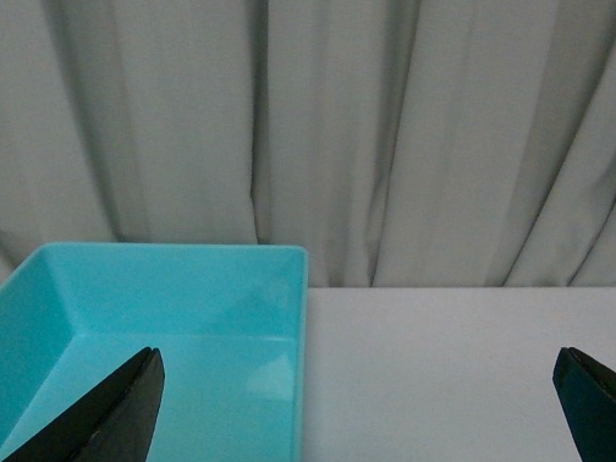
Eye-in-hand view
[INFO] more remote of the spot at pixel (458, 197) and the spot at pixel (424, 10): the spot at pixel (458, 197)
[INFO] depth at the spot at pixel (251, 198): 18.5 in
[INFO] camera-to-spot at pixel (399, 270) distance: 21.0 in
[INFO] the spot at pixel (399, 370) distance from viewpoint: 17.4 in
